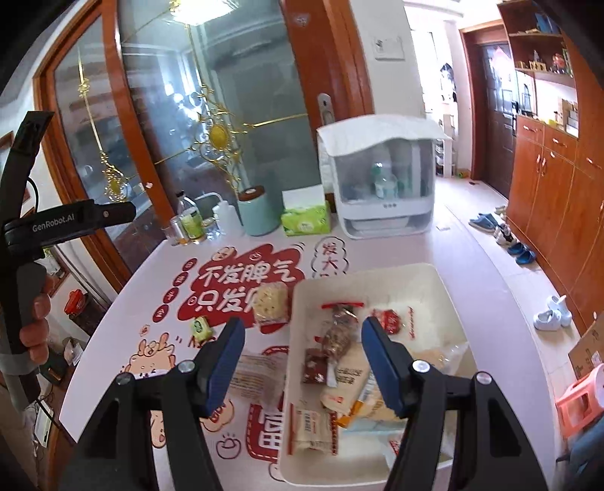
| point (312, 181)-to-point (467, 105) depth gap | 110.4 cm |
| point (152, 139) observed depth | 63.4 cm |
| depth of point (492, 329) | 30.2 cm |
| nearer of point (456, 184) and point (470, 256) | Point (470, 256) |
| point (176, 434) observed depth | 4.5 cm |
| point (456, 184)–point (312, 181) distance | 255.1 cm |
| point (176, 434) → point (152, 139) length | 92.9 cm |
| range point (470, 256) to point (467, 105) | 287.8 cm |
